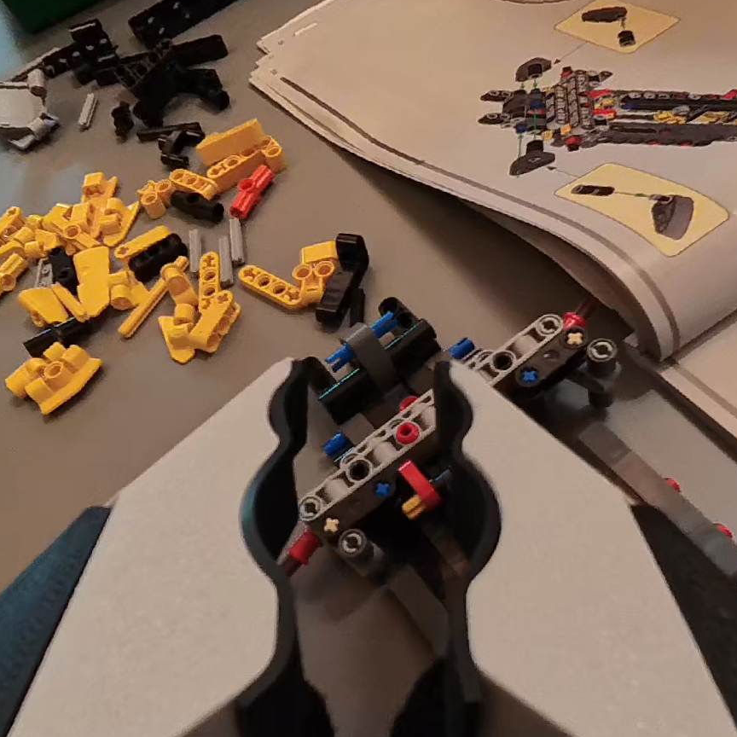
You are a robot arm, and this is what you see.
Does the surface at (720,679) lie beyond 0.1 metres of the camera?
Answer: No
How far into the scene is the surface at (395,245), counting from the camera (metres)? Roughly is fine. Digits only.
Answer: 0.26
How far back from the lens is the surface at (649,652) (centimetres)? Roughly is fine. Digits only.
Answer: 7
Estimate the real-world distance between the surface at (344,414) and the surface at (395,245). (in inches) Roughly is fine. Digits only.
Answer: 3
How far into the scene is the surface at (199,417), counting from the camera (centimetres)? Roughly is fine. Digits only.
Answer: 23
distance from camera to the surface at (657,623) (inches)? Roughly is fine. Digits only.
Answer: 3
